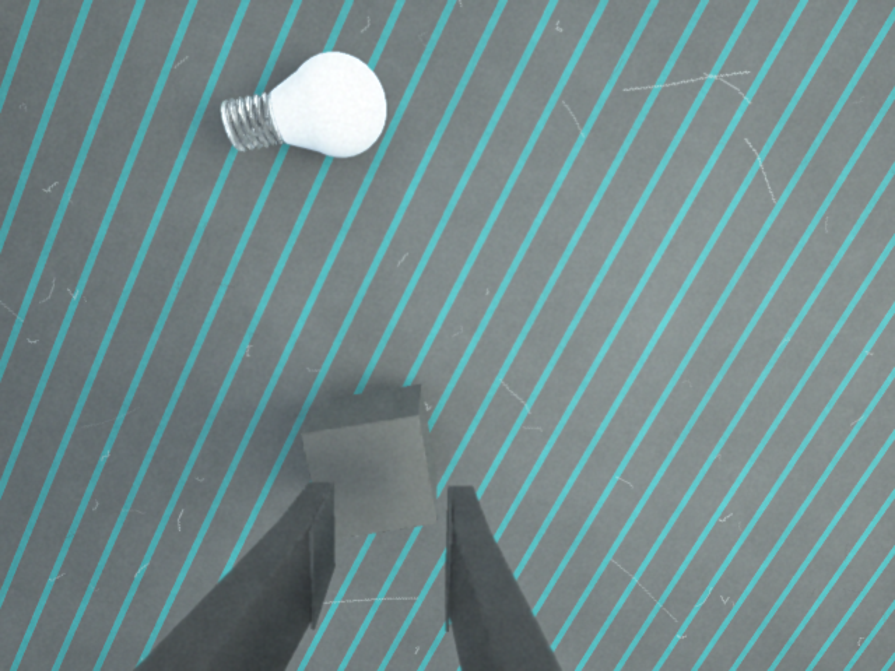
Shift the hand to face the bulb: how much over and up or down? 2.2 cm to the left, 9.7 cm up
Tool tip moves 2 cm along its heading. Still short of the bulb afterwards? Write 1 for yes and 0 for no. 1
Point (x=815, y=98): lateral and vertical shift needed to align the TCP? 12.8 cm to the right, 10.7 cm up
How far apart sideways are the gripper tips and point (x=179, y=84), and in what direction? 6.7 cm to the left
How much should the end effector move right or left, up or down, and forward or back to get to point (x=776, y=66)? 11.5 cm to the right, 11.6 cm up, 6.3 cm forward
